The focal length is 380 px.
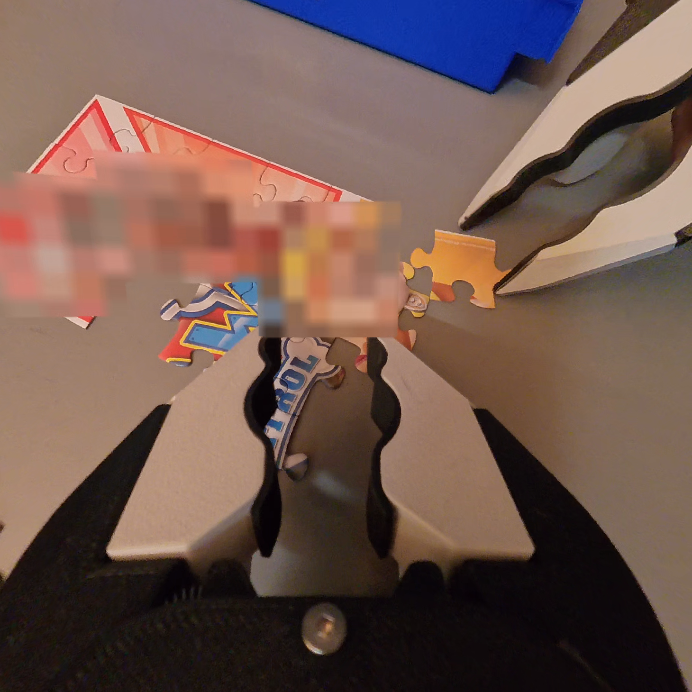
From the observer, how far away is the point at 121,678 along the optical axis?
0.137 ft

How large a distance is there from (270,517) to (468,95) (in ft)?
0.86

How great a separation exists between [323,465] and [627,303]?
172 millimetres

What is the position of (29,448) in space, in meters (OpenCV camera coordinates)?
(-0.120, 0.040, 0.137)

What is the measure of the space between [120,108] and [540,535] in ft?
0.84

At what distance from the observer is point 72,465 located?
0.450ft

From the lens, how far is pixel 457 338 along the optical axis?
179 mm

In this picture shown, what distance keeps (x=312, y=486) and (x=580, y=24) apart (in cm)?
34.6

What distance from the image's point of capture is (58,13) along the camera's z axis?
222mm

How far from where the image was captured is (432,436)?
0.282 ft

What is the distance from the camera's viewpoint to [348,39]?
0.804 feet

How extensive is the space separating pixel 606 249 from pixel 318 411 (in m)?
0.13

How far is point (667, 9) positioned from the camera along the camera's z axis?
5.84 inches

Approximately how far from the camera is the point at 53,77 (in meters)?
0.20

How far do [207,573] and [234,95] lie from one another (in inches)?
9.33

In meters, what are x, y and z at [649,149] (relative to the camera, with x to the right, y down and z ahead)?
(0.179, -0.113, 0.241)

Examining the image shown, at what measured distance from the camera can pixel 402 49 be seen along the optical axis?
0.24m

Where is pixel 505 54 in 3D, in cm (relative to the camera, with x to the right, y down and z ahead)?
(8.5, -15.4, 22.0)
